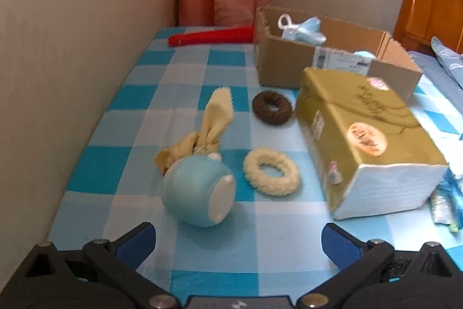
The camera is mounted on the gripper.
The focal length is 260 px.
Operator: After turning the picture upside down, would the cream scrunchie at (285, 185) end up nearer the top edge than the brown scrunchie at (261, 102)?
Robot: yes
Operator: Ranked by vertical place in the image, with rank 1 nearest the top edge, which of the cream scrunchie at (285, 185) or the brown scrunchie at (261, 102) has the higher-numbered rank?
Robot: the cream scrunchie
